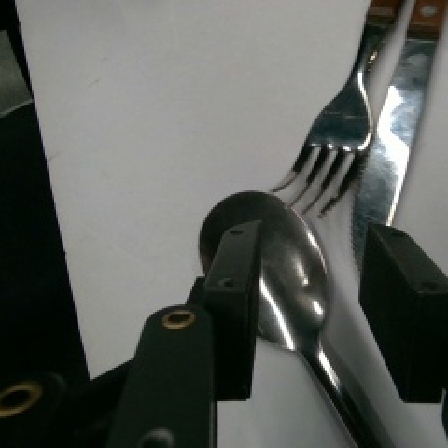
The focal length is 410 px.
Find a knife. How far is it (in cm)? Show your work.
Location: (378, 191)
Edge pixels: (377, 127), (415, 137)
Span in the image = √((415 − 377)² + (137 − 127)²) = 39 px
Physical span ≈ 1.4 cm
Depth = focal length × physical span / span in the image = 410 × 1.4 / 39 = 14.7 cm
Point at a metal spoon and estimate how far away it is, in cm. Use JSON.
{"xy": [294, 282], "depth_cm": 11.1}
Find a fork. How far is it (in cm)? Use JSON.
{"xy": [342, 127], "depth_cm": 15.3}
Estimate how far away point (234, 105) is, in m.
0.172
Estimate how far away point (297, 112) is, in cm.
16.4
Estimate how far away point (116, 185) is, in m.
0.164
